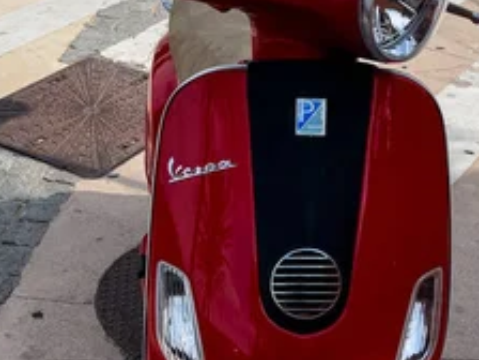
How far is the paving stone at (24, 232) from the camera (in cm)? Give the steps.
Endpoints: (1, 241), (48, 227)
True span ≈ 18.3 cm
Span in pixels = sqrt((48 - 1)^2 + (241 - 227)^2) = 49 px
Focal length ≈ 1070 px
Depth = focal length * true span / span in pixels = 1070 * 18.3 / 49 = 399.6 cm
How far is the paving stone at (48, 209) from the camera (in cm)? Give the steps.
Endpoints: (23, 209), (69, 197)
True span ≈ 18.7 cm
Span in pixels = sqrt((69 - 23)^2 + (209 - 197)^2) = 48 px
Depth = focal length * true span / span in pixels = 1070 * 18.7 / 48 = 416.9 cm
